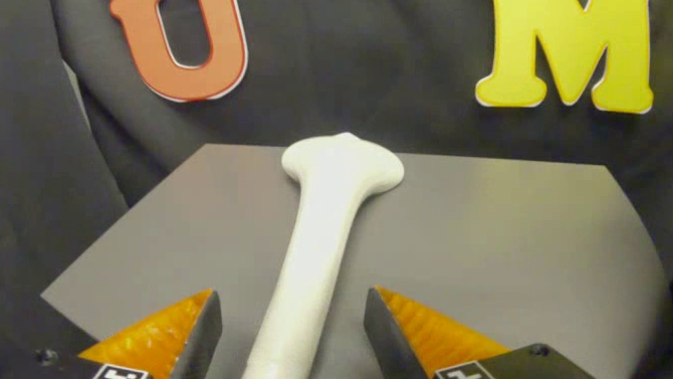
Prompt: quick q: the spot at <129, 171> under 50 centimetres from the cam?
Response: nope

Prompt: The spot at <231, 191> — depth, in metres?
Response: 0.272

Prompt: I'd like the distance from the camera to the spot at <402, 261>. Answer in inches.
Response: 7.8

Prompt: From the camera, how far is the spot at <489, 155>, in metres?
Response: 0.519

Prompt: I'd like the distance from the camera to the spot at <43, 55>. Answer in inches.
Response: 13.5

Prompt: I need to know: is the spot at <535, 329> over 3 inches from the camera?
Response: yep

